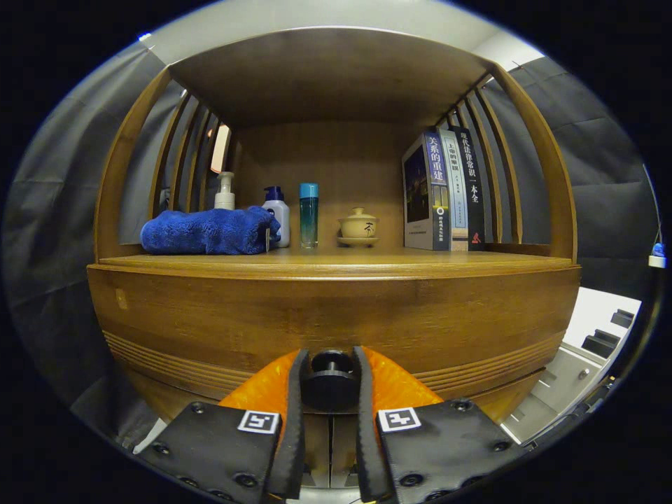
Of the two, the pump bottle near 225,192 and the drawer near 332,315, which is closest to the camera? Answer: The drawer.
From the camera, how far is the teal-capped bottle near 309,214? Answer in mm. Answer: About 457 millimetres.
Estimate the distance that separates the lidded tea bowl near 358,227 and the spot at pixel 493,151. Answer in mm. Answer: About 322 millimetres.
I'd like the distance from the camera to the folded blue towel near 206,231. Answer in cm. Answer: About 23.5 centimetres.
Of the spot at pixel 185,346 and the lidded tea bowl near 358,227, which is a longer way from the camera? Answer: The lidded tea bowl near 358,227.
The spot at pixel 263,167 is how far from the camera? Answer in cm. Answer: About 54.5 centimetres.
